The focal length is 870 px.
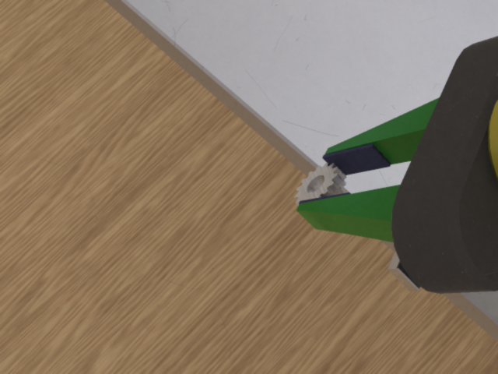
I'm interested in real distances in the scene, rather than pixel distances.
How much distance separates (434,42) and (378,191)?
0.743ft

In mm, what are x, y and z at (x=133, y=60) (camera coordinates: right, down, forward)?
(-189, -207, 1428)

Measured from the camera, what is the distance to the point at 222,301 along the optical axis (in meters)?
1.29

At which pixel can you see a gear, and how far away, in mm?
(321, 183), 468 mm

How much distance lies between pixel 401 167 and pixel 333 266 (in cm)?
75.0

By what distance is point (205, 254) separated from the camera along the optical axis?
1312 mm

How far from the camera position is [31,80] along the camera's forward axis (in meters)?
1.42

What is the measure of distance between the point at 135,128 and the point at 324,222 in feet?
3.20

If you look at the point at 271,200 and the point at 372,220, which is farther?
the point at 271,200

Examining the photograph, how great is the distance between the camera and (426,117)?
418 millimetres

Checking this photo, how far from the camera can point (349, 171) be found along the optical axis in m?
0.47

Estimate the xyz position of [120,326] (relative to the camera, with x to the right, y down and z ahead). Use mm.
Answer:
(-188, 203, 1276)

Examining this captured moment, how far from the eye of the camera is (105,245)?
1319 mm

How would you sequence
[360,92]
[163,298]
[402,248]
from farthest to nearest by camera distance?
[163,298], [360,92], [402,248]

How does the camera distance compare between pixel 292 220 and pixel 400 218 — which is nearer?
pixel 400 218

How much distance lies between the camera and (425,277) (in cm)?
35.4

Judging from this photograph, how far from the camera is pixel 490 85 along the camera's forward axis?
36.5cm

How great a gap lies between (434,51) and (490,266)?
28.2 centimetres
